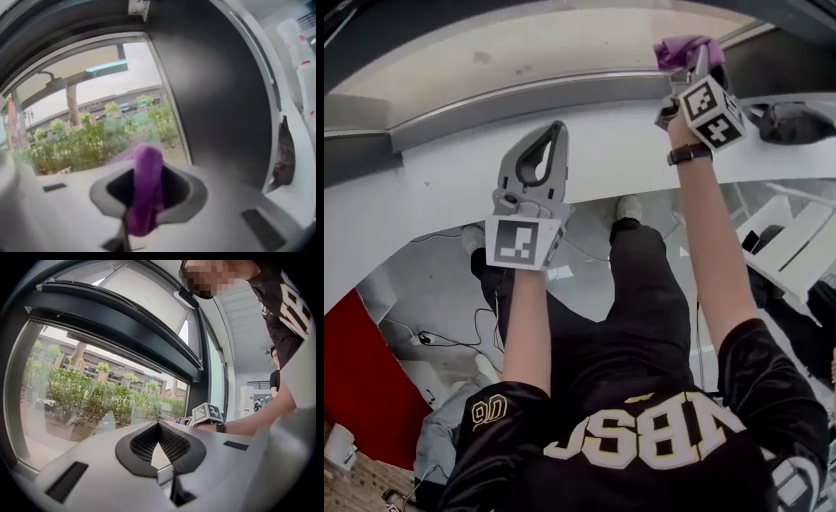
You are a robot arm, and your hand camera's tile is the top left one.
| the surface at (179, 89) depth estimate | 11.8 centimeters. |
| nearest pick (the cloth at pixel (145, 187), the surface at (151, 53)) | The cloth at pixel (145, 187). |
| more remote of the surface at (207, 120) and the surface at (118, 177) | The surface at (207, 120). |
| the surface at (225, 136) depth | 8.4 centimeters. |
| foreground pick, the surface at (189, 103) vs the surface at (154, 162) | The surface at (154, 162). |
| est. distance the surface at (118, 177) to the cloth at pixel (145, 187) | 2.9 centimeters. |
